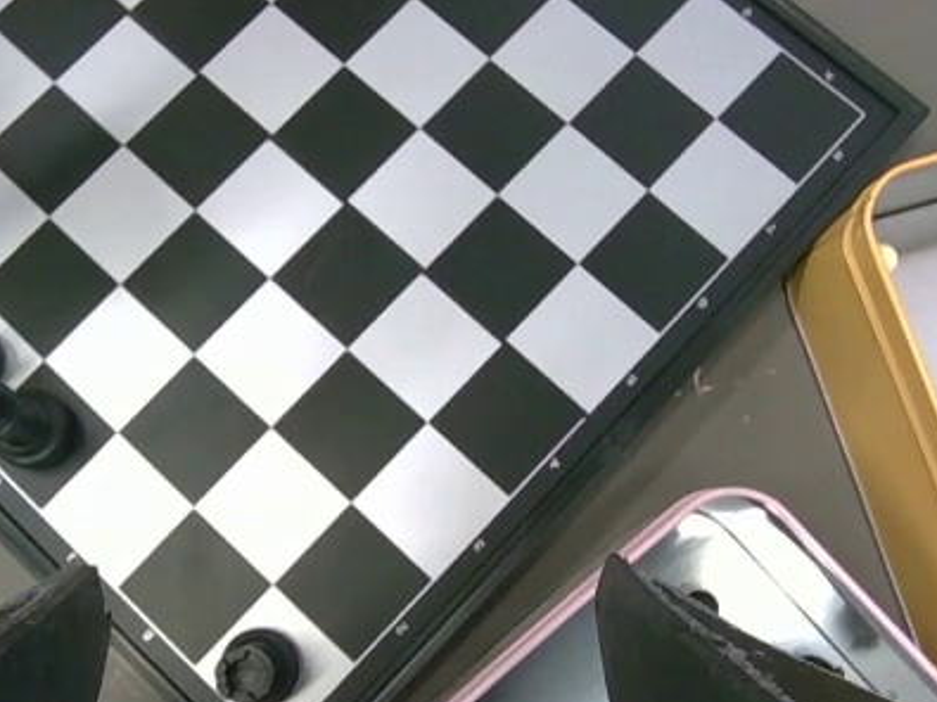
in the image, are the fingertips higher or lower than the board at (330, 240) lower
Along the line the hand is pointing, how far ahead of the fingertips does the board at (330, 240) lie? approx. 6.9 inches
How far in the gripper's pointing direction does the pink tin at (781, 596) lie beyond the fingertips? approx. 3.1 inches
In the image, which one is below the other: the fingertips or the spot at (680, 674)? the spot at (680, 674)
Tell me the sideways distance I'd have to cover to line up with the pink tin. right by 5.4 inches
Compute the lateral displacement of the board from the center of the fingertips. left by 0.4 inches
